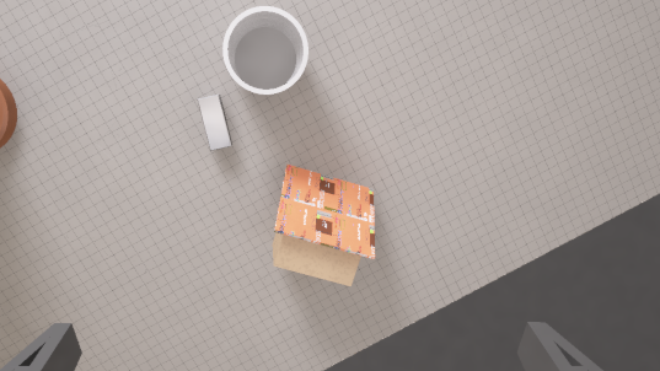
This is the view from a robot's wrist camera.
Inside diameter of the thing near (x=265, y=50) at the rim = 65 mm
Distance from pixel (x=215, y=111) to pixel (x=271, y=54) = 80 mm
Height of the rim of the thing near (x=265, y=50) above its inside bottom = 72 mm
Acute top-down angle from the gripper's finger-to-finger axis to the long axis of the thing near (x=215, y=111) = 78°
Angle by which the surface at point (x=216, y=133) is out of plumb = 90°
